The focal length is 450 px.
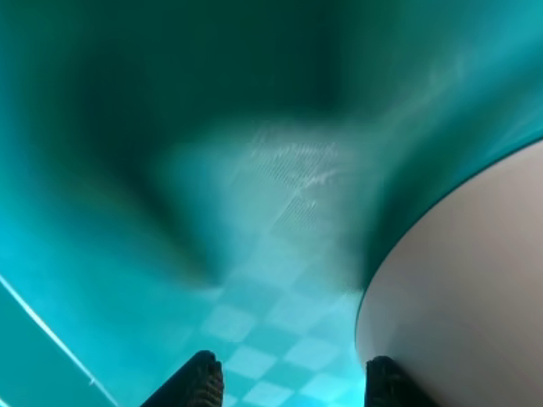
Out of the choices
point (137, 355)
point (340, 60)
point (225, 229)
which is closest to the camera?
point (340, 60)

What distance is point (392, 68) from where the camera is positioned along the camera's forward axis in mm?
75

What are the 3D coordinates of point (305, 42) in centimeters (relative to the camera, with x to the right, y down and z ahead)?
(0.6, -2.6, 7.4)

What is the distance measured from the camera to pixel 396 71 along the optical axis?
76 millimetres

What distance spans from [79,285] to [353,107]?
7.9 centimetres

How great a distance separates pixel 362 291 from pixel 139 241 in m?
0.053

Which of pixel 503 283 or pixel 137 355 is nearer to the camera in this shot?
pixel 503 283

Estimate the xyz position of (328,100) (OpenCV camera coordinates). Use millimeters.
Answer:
(10, -18, 80)

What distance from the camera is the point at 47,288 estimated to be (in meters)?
0.114

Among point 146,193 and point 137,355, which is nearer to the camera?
point 146,193

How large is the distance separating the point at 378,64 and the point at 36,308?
10.3 centimetres

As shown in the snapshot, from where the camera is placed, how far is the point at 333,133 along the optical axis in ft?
0.273

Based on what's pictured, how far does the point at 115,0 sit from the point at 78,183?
38 millimetres

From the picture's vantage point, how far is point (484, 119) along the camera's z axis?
0.262ft

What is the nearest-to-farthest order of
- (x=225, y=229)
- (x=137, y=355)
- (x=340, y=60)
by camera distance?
(x=340, y=60) → (x=225, y=229) → (x=137, y=355)

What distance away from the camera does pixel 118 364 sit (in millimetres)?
131

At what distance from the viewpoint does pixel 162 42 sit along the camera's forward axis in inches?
2.98

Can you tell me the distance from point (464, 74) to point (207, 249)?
0.208 ft

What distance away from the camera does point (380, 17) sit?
7.1 centimetres

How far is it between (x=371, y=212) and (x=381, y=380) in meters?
0.033

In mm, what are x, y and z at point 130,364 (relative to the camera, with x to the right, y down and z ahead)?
(-41, 47, 131)

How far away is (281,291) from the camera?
0.109m

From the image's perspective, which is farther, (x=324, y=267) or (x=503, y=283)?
(x=324, y=267)
